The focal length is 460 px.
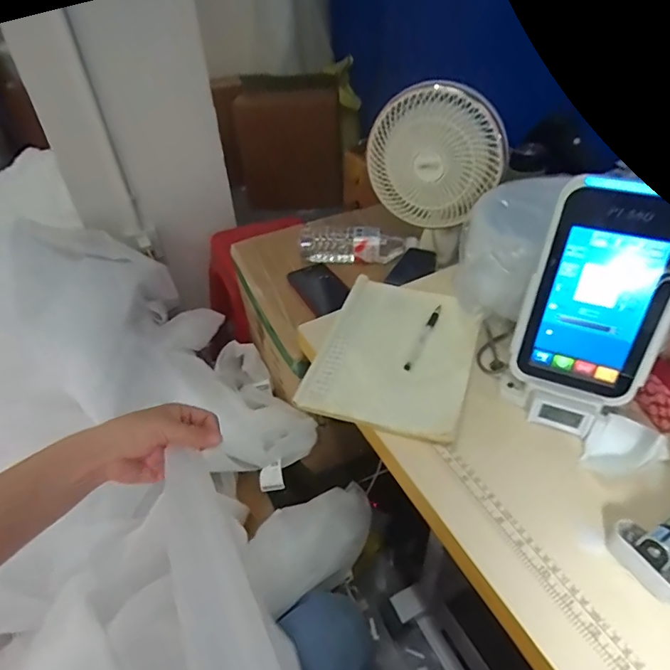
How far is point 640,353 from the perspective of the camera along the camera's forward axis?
0.462 metres

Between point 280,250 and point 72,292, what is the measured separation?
39.6cm

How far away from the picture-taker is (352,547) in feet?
2.451

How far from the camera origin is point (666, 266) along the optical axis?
0.429 m

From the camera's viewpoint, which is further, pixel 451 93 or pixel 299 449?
pixel 299 449

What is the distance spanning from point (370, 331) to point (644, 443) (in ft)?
1.099

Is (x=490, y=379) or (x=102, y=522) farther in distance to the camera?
(x=102, y=522)

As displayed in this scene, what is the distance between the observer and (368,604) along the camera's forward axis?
1.072 meters

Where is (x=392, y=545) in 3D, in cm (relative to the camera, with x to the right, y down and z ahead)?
(14.2, 52.4, 113.4)

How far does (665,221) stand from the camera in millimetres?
417

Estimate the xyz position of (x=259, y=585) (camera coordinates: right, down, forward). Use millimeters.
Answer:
(-106, 355, 648)

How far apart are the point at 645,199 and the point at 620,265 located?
2.49 inches

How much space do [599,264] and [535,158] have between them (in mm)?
406

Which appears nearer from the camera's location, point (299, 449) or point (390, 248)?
point (299, 449)

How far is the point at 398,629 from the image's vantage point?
1011mm

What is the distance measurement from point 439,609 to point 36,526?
0.890 metres

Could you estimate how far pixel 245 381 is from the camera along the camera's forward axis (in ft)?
3.459

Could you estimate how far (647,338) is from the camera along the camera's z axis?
45.3cm

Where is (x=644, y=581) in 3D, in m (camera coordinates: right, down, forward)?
(0.255, 0.203, 0.376)

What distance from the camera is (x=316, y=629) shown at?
1.732ft

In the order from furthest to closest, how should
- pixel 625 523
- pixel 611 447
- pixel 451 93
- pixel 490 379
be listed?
pixel 451 93 → pixel 490 379 → pixel 611 447 → pixel 625 523

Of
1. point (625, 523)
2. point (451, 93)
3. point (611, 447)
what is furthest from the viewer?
point (451, 93)

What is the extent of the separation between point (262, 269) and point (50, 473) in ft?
1.961
